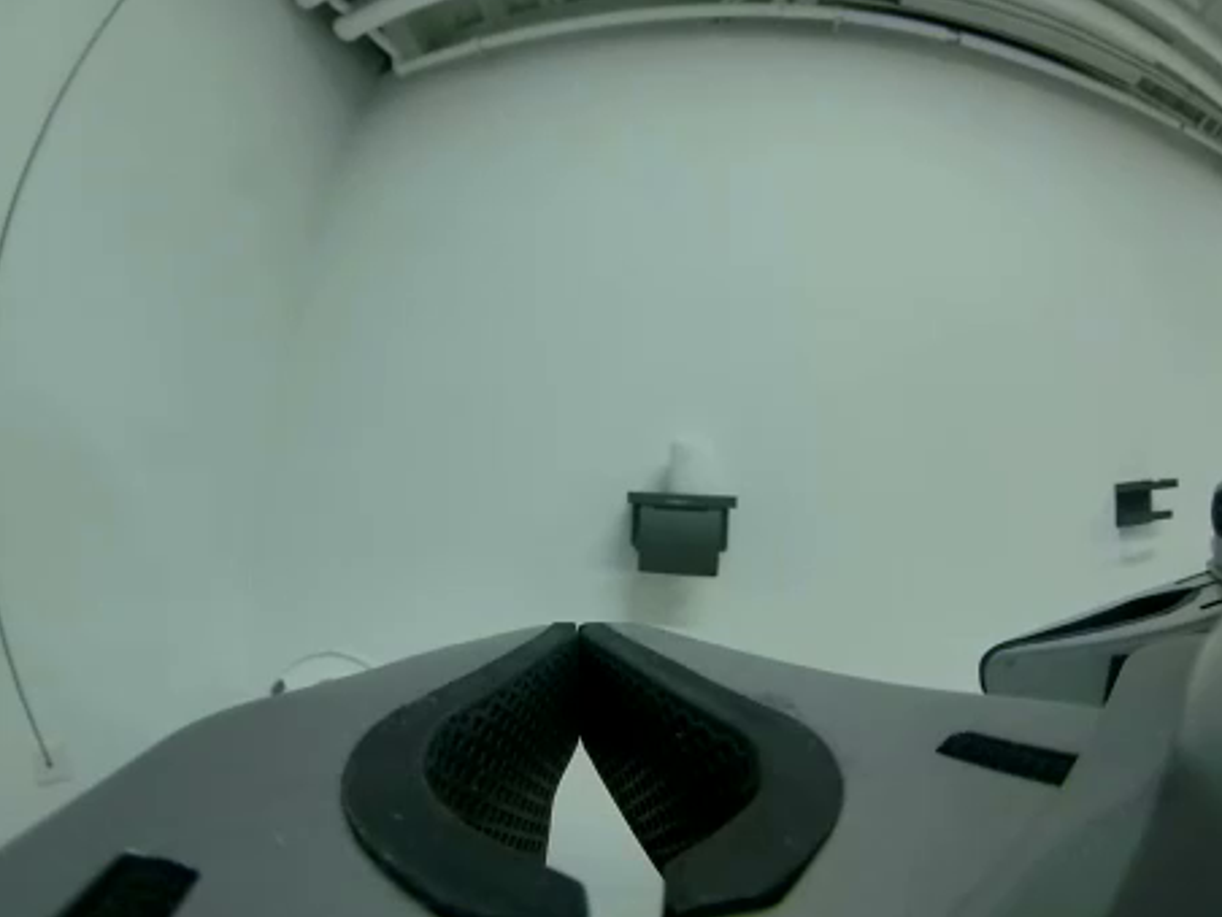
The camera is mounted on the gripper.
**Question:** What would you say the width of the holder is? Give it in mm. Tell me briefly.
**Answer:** 154 millimeters or so.

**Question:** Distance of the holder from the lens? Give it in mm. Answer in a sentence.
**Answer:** The holder sits about 622 millimeters away.

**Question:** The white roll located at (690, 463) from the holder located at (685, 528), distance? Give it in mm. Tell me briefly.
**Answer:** ~116 millimeters

